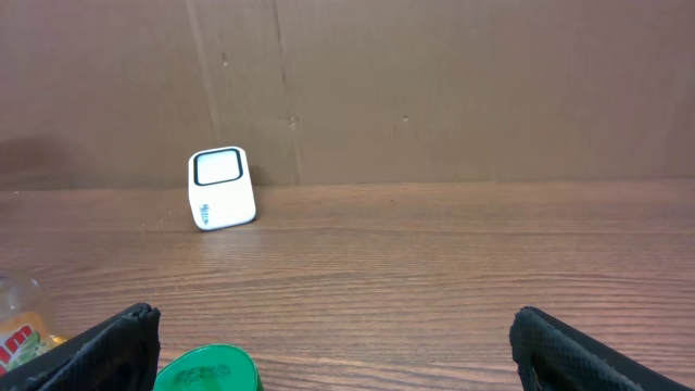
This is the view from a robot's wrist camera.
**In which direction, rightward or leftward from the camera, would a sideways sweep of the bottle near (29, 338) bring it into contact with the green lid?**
rightward

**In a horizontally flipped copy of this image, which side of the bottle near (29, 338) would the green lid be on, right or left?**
left

